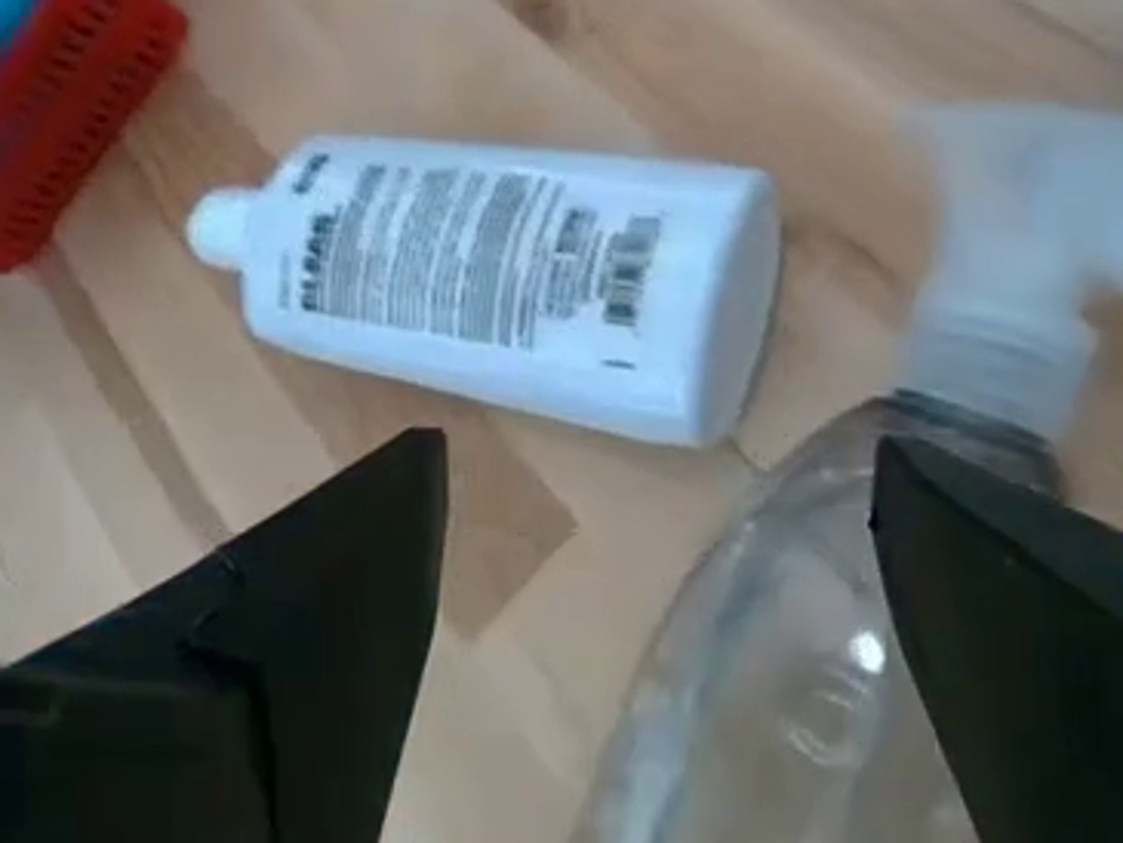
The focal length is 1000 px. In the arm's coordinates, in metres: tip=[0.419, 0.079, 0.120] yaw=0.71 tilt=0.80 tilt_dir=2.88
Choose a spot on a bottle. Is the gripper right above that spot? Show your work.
Bottle: at (536, 281)
Going straight down, the gripper lands at: (846, 516)
Error right in the picture ≈ -0.073 m
Error up in the picture ≈ 0.059 m
Picture right, in the arm's axes = (cos(yaw), sin(yaw)) = (cos(0.71), sin(0.71)) = (0.758, 0.652)
Picture up, in the arm's axes = (-sin(yaw), cos(yaw)) = (-0.652, 0.758)
Move = error right × picture right + error up × picture up = -0.073 × (0.758, 0.652) + 0.059 × (-0.652, 0.758) = (-0.094, -0.003) m
Goal = tip + move = (0.419, 0.079) + (-0.094, -0.003) = (0.325, 0.076) m
Distance to move = √((-0.094)² + (-0.003)²) = 0.094 m
Lined up (within 0.02 m)? 0.094 ≥ 0.02, so no
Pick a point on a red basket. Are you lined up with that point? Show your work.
Red basket: at (96, 41)
Going straight down, the gripper lands at: (846, 516)
Error right in the picture ≈ -0.254 m
Error up in the picture ≈ 0.174 m
Picture right, in the arm's axes = (cos(yaw), sin(yaw)) = (cos(0.71), sin(0.71)) = (0.758, 0.652)
Picture up, in the arm's axes = (-sin(yaw), cos(yaw)) = (-0.652, 0.758)
Move = error right × picture right + error up × picture up = -0.254 × (0.758, 0.652) + 0.174 × (-0.652, 0.758) = (-0.306, -0.034) m
Goal = tip + move = (0.419, 0.079) + (-0.306, -0.034) = (0.113, 0.045) m
Distance to move = √((-0.306)² + (-0.034)²) = 0.308 m
Lined up (within 0.02 m)? 0.308 ≥ 0.02, so no
